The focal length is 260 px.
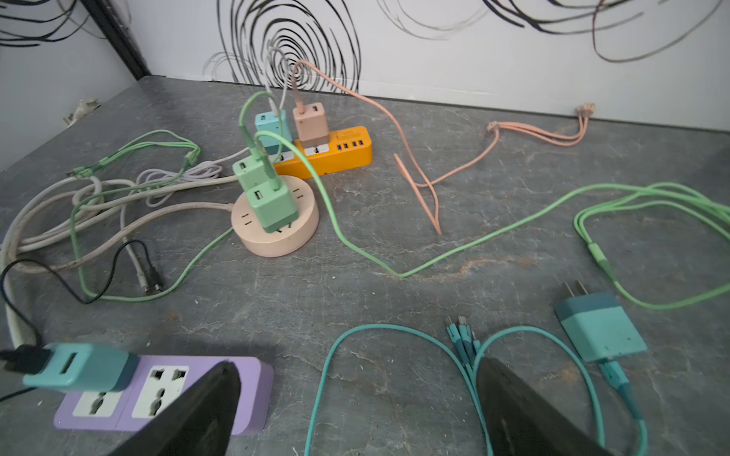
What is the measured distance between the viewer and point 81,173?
1.237 feet

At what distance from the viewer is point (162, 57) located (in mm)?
628

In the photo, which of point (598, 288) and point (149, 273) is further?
point (149, 273)

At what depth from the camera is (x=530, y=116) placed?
41.1 centimetres

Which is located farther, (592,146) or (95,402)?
(592,146)

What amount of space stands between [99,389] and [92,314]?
134 millimetres

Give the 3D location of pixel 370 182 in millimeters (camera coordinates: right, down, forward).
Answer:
(19, -56, 356)

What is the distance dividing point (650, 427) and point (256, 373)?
30.3 cm

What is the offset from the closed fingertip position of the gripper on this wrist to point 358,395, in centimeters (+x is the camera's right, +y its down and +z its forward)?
(0.3, 8.5, 12.2)

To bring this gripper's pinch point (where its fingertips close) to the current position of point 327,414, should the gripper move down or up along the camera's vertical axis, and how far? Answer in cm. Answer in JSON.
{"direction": "down", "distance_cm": 9.6}

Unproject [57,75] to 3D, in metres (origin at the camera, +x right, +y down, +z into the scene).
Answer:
(-0.621, -0.294, 0.529)

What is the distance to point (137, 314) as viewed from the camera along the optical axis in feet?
0.898

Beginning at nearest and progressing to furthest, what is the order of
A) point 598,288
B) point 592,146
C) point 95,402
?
point 95,402, point 598,288, point 592,146

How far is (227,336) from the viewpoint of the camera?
0.253 metres

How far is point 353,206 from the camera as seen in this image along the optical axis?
1.098 ft

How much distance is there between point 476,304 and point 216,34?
2.255 feet

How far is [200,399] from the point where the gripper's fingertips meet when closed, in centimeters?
4.9

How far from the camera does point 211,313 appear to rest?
26.7 cm

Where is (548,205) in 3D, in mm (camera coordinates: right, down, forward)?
(236, -23, 312)

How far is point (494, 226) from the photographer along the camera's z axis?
0.987 ft

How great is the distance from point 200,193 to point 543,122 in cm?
53.4

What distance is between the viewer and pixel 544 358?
0.221 meters

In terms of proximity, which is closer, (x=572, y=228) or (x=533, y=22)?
(x=572, y=228)

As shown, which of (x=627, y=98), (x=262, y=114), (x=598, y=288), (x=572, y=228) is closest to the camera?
(x=598, y=288)

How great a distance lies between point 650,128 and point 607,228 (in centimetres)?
22.1

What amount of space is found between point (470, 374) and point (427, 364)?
35 mm

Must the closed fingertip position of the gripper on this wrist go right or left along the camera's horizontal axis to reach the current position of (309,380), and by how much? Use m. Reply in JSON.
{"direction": "left", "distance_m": 0.040}
